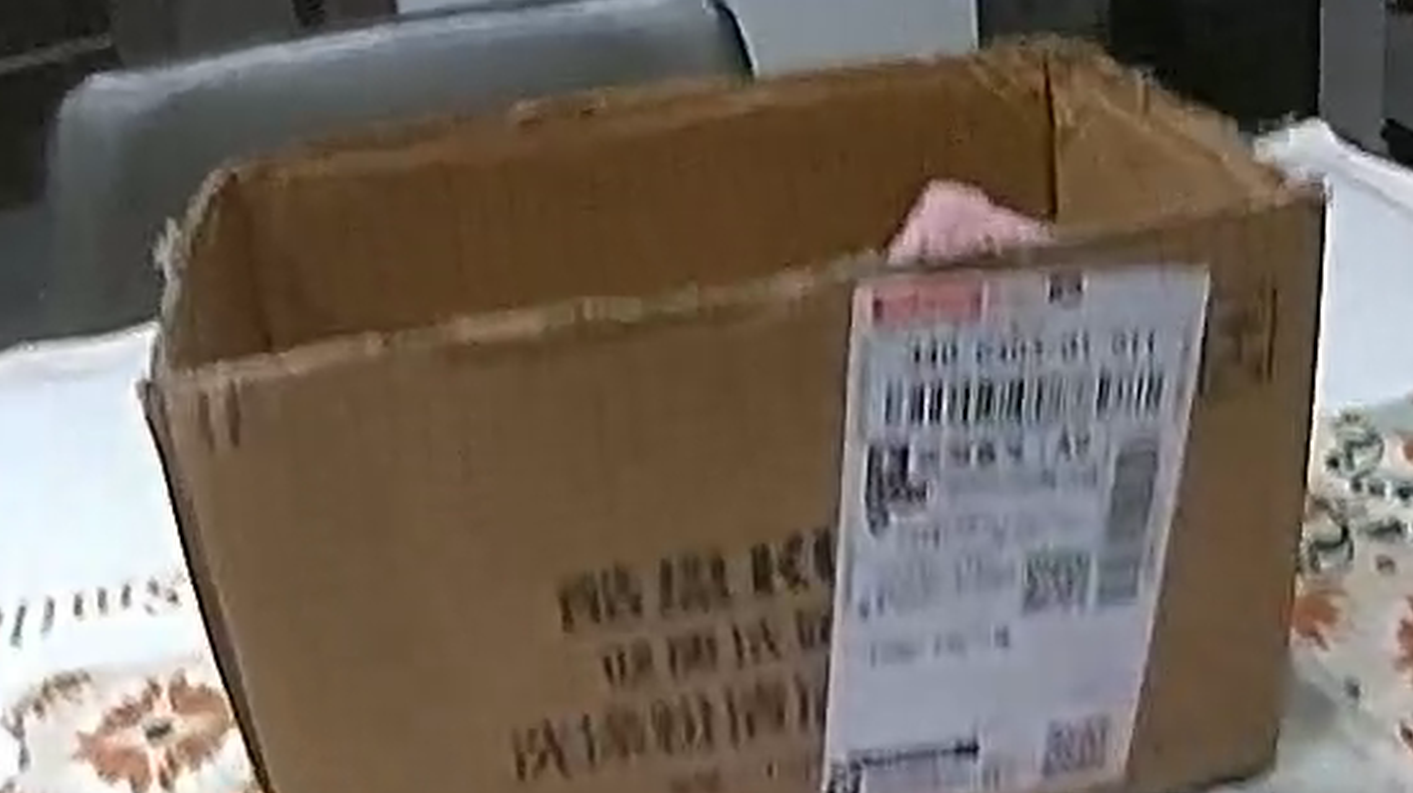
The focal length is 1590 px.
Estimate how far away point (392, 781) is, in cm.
32.0
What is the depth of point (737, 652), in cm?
32.3
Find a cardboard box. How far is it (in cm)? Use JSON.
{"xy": [680, 505], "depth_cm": 30.4}
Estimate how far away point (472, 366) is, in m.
0.281
